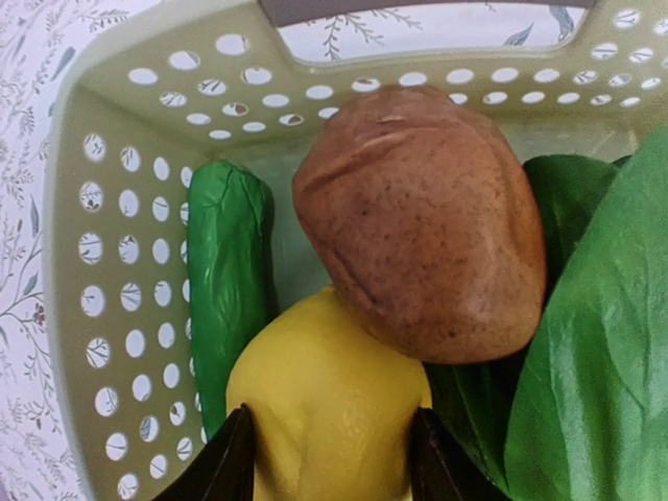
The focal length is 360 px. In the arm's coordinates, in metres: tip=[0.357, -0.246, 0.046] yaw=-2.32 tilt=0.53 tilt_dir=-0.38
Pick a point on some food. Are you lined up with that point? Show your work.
Food: at (332, 397)
Spot straight below the gripper: (332, 426)
Gap right in the picture ~ 0.004 m
Gap up in the picture ~ 0.018 m
Picture right, in the arm's axes = (cos(yaw), sin(yaw)) = (cos(-2.32), sin(-2.32)) = (-0.681, -0.732)
Picture up, in the arm's axes = (-sin(yaw), cos(yaw)) = (0.732, -0.681)
Move = gap right * picture right + gap up * picture up = 0.004 * (-0.681, -0.732) + 0.018 * (0.732, -0.681) = (0.010, -0.015) m
New position = tip + move = (0.357, -0.246) + (0.010, -0.015) = (0.367, -0.261) m
Length of the move = sqrt(0.010**2 + (-0.015)**2) = 0.018 m
Lined up (within 0.02 m)? 0.018 < 0.02, so yes
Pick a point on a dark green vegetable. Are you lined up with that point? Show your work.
Dark green vegetable: at (228, 242)
Spot straight below the gripper: (332, 426)
Gap right in the picture ~ -0.040 m
Gap up in the picture ~ 0.055 m
Picture right, in the arm's axes = (cos(yaw), sin(yaw)) = (cos(-2.32), sin(-2.32)) = (-0.681, -0.732)
Picture up, in the arm's axes = (-sin(yaw), cos(yaw)) = (0.732, -0.681)
Move = gap right * picture right + gap up * picture up = -0.040 * (-0.681, -0.732) + 0.055 * (0.732, -0.681) = (0.068, -0.008) m
New position = tip + move = (0.357, -0.246) + (0.068, -0.008) = (0.425, -0.254) m
Length of the move = sqrt(0.068**2 + (-0.008)**2) = 0.068 m
Lined up (within 0.02 m)? 0.068 >= 0.02, so no
